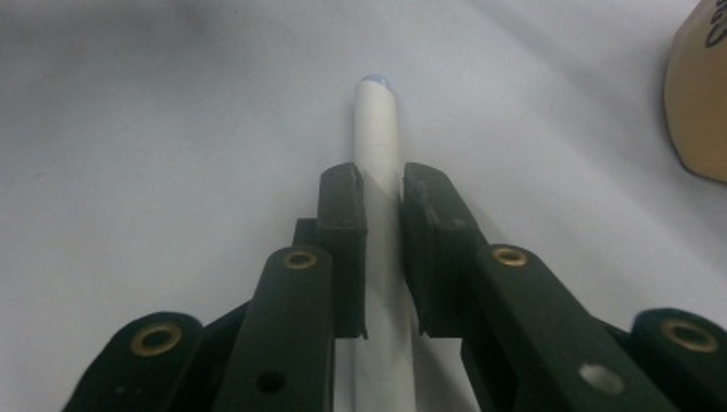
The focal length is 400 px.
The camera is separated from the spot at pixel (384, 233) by 90mm.
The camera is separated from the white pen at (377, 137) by 101mm.
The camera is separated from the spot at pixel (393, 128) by 105mm.
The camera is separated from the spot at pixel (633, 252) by 107mm.
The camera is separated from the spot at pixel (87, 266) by 104mm.
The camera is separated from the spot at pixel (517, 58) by 141mm.
